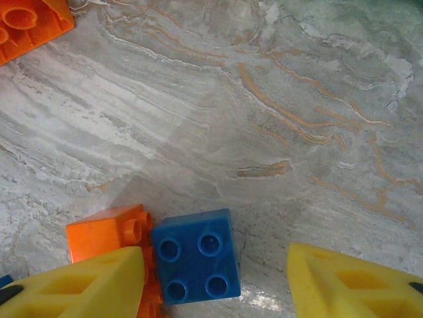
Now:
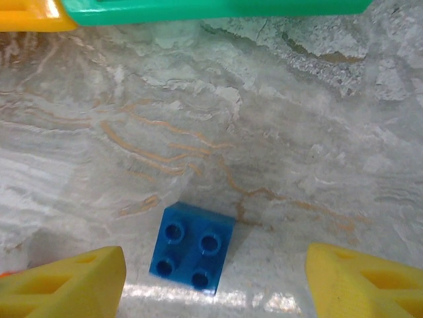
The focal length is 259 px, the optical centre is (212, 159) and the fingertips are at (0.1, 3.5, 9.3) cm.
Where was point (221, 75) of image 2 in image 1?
[396, 42]
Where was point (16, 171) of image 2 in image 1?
[118, 99]
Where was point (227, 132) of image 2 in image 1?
[387, 109]
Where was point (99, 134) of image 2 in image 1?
[232, 77]
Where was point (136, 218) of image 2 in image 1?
[256, 183]
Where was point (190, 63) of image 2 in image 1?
[361, 20]
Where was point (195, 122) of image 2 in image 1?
[353, 90]
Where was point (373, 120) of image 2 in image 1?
out of view
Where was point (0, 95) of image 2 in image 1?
[117, 4]
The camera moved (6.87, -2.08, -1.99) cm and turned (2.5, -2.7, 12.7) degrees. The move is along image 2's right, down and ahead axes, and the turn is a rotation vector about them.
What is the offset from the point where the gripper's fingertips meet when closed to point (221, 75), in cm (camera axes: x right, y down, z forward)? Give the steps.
In image 1: (396, 42)
Lens distortion: small
Corrected for the turn = (396, 42) rotated by (-2.5, 2.7, -12.7) degrees = (381, 13)
Parallax in x = 381 − 221 = 160 px
Pixels from centre = 381 − 212 = 169 px
Depth = (focal length × move right − pixels from centre × move ahead) / parallax = (259 × 6.87 − 169 × (-1.99)) / 160 = (1779.33 − (-336.31)) / 160 = 2115.64 / 160 = 13.2 cm
Right of the camera = (x − centre x) × depth / focal length = (221 − 212) × 13.2 / 259 = 0.5 cm
Down from the camera = (y − centre y) × depth / focal length = (75 − 159) × 13.2 / 259 = -4.3 cm
From the fingertips = (right, down, depth) − fingertips = (0.5, -4.3, 13.2) − (0.1, 3.5, 9.3) = (0.4, -7.8, 3.9) cm
If I closed now, would that point be between the fingertips? no
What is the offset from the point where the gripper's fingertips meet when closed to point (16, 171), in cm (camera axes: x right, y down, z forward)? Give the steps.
In image 1: (118, 99)
Lens distortion: small
Corrected for the turn = (118, 99) rotated by (-2.5, 2.7, -12.7) degrees = (123, 132)
Parallax in x = 123 − 16 = 107 px
Pixels from centre = 123 − 212 = -89 px
Depth = (focal length × move right − pixels from centre × move ahead) / parallax = (259 × 6.87 − (-89) × (-1.99)) / 107 = (1779.33 − 177.11) / 107 = 1602.22 / 107 = 15.0 cm
Right of the camera = (x − centre x) × depth / focal length = (16 − 212) × 15.0 / 259 = -11.4 cm
Down from the camera = (y − centre y) × depth / focal length = (171 − 159) × 15.0 / 259 = 0.7 cm
From the fingertips = (right, down, depth) − fingertips = (-11.4, 0.7, 15.0) − (0.1, 3.5, 9.3) = (-11.5, -2.8, 5.7) cm
If I closed now, would that point be between the fingertips? no
